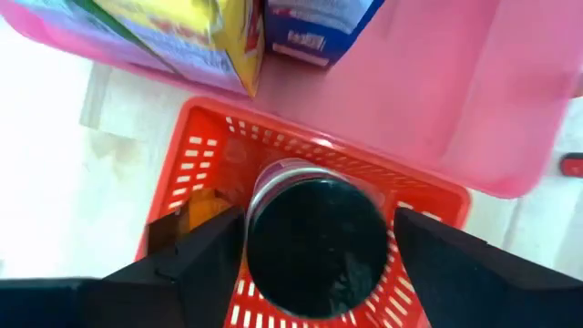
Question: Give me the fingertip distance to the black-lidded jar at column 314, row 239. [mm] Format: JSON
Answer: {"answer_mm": 23}

